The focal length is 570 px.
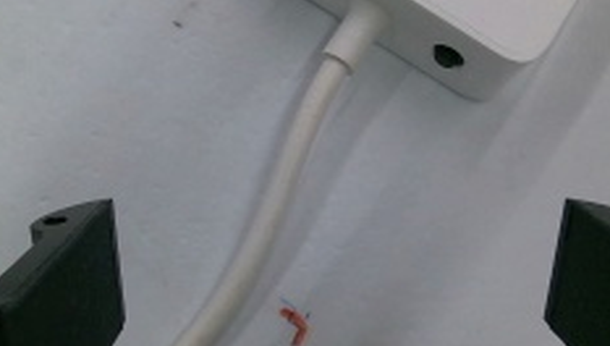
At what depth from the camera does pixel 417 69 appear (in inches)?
6.82

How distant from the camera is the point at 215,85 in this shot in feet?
0.551

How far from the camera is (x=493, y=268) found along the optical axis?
0.538 ft

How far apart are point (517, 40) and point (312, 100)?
0.053 meters

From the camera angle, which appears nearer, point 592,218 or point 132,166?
point 592,218

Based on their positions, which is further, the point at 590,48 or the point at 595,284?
the point at 590,48

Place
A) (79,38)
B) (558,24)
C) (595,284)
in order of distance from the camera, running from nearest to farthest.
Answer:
(595,284) → (558,24) → (79,38)

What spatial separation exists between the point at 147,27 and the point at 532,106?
4.58 inches

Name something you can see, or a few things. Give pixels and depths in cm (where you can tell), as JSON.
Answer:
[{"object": "cord", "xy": [255, 260]}, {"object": "small red scrap", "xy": [299, 328], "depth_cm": 15.7}]

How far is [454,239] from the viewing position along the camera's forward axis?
0.165 metres

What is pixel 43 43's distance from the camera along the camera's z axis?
0.167 m

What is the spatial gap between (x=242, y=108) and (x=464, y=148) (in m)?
0.066

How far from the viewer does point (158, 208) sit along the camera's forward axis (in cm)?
16.0

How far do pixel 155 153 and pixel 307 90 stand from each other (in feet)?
0.156

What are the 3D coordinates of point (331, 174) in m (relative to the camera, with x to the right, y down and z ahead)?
(0.007, 0.001, 0.166)

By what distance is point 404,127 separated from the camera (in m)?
0.170

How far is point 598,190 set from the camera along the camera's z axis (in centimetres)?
17.1

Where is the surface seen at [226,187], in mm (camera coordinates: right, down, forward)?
(-23, 4, 163)
